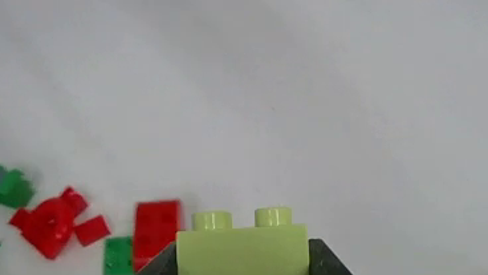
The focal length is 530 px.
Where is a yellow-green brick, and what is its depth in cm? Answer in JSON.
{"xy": [243, 266], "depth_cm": 12.6}
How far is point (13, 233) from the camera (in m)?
0.418
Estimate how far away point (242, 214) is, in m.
0.425
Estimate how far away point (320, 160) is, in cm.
44.9
